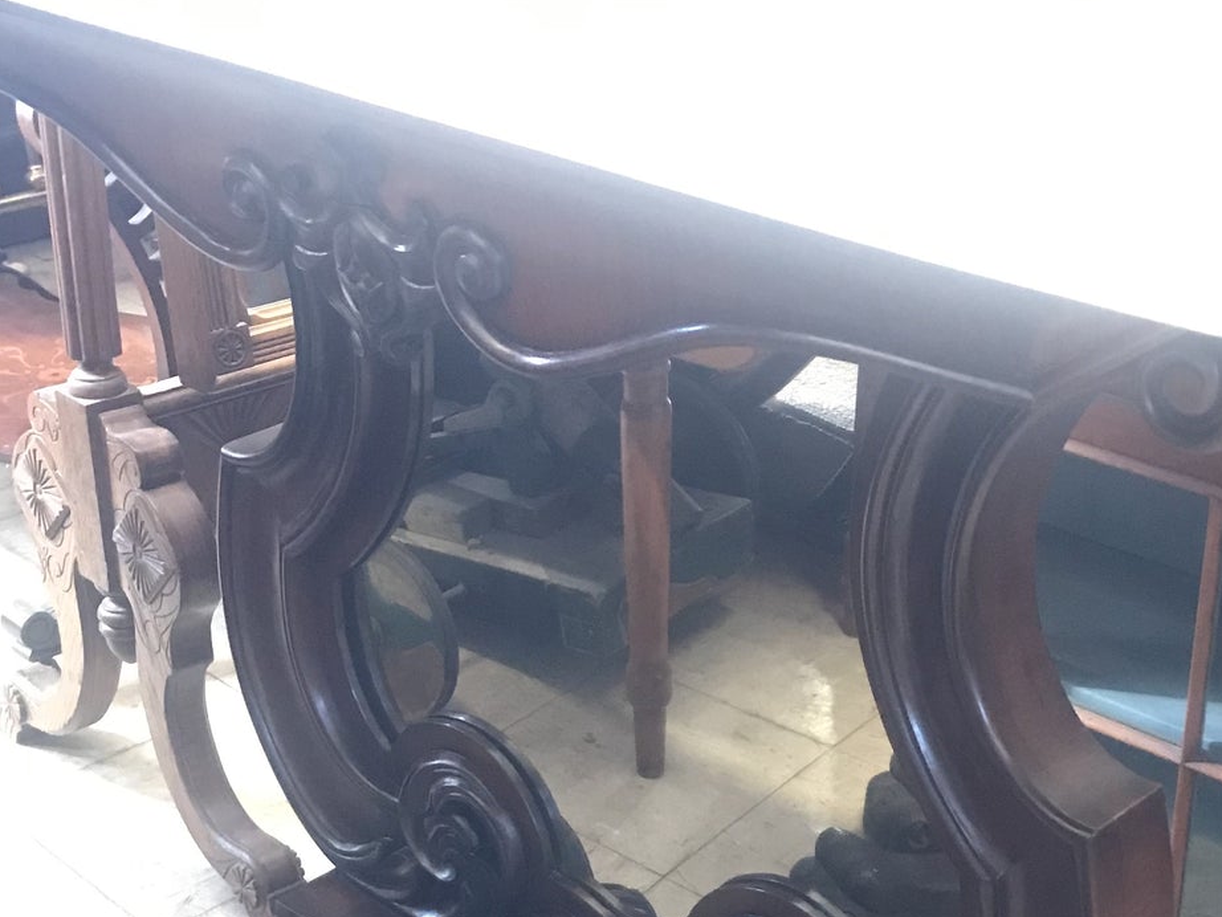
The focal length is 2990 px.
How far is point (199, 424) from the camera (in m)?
2.521
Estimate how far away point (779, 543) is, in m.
2.329
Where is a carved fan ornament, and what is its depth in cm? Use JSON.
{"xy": [147, 566], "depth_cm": 243.0}
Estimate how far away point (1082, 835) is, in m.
1.695
